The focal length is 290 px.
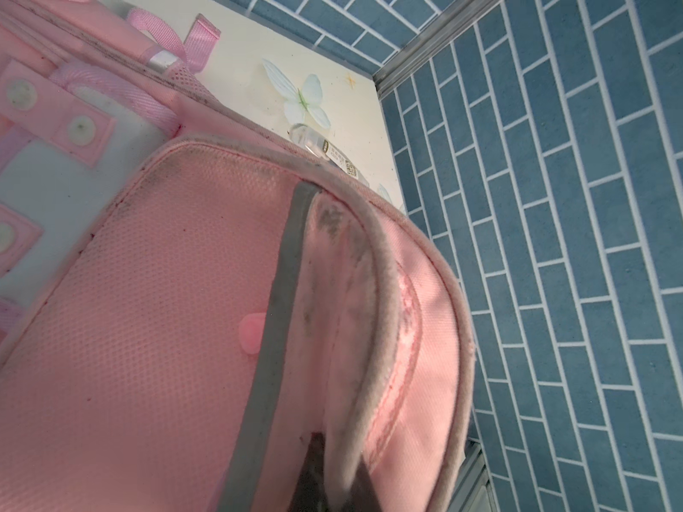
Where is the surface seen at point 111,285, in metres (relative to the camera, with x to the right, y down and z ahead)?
(-0.110, 0.013, 0.132)

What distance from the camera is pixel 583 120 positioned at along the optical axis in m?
0.44

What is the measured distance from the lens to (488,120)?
0.53 metres

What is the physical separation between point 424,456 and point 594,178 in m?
0.51

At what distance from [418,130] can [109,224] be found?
1.932 ft

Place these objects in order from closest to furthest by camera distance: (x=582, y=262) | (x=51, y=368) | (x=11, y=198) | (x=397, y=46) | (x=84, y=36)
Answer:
(x=51, y=368)
(x=11, y=198)
(x=84, y=36)
(x=582, y=262)
(x=397, y=46)

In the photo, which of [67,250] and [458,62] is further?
[458,62]

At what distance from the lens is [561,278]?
18.45 inches

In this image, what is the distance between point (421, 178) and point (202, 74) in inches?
17.07

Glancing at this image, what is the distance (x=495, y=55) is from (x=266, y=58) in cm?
37.9

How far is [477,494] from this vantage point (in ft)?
1.75

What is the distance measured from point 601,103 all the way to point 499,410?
49.4cm

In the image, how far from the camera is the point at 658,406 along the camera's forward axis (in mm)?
405

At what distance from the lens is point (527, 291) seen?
0.50 metres

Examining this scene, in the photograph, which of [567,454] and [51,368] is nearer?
[51,368]

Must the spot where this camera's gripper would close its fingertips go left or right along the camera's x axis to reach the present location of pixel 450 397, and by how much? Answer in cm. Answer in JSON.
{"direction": "right", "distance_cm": 4.1}

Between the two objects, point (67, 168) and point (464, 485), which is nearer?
point (67, 168)

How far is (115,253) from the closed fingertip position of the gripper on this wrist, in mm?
131

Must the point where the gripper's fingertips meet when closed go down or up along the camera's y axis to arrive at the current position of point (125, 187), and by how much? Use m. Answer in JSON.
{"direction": "up", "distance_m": 0.091}

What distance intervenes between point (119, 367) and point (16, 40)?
19.2 centimetres

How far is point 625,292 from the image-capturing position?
0.42 m

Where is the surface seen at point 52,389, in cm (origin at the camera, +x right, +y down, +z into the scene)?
(-12.5, 5.4, 11.5)

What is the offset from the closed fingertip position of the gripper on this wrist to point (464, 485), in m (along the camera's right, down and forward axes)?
(0.233, 0.341, 0.422)

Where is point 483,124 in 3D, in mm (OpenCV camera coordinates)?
(247, -211, 531)

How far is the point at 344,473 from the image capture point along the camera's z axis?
0.06 meters

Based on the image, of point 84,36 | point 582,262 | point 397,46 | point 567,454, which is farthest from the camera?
point 397,46

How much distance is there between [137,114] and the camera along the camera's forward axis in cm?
18.6
